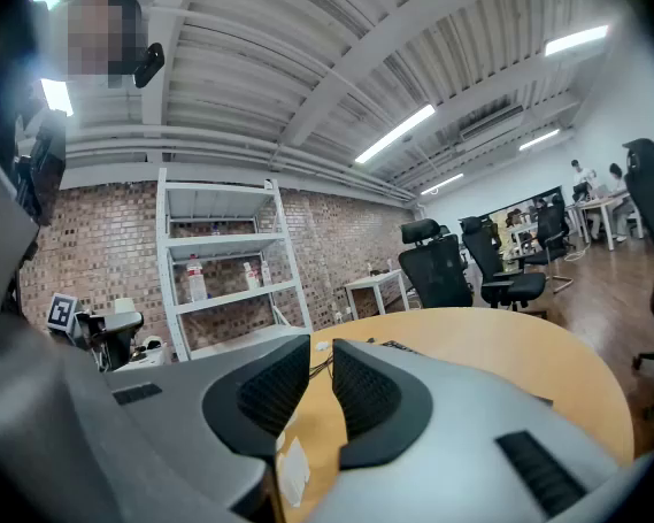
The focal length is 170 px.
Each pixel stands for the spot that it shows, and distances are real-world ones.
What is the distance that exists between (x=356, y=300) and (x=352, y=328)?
1.959 m

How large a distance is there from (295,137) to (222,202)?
3.886ft

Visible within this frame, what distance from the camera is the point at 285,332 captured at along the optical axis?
139.4 centimetres

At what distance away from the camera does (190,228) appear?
145.1 cm

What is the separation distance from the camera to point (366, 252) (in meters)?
3.092

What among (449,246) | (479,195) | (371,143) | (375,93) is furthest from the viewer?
(479,195)

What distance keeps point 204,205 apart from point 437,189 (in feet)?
16.460

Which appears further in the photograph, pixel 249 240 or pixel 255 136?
pixel 255 136

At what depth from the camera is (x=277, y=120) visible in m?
1.705

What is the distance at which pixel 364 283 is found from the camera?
2305 millimetres

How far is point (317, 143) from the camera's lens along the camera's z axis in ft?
7.565

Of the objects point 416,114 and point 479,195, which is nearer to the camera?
point 416,114

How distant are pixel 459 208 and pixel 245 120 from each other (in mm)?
4813

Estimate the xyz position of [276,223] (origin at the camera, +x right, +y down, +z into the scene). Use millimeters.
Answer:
(-632, -472, 2092)

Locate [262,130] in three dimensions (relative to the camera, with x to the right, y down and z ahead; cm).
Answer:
(-80.1, -161.8, 176.0)

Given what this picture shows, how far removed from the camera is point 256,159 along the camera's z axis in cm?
179.2

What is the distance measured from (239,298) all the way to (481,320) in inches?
48.87

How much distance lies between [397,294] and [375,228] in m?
1.453

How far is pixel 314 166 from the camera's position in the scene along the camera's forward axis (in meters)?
2.272

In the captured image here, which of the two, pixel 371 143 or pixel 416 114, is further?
pixel 371 143

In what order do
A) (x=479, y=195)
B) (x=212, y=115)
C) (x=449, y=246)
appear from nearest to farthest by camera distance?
(x=449, y=246) < (x=212, y=115) < (x=479, y=195)

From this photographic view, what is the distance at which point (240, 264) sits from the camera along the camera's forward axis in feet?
5.623

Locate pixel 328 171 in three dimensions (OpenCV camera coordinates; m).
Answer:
(0.018, -1.363, 2.454)
